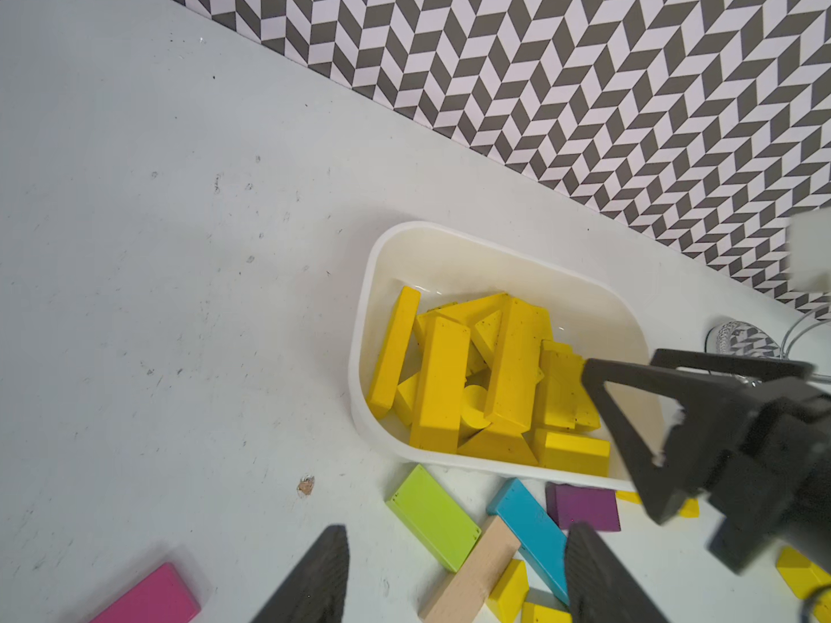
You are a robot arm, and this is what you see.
approx. length of the lime block at 432,516 (inches) = 2.4
camera range to the teal block at 529,519 (inches) = 11.1
the purple block at 584,507 distance from lens (inches) = 11.9
camera-to-lime block at 432,516 distance (inches) = 10.0
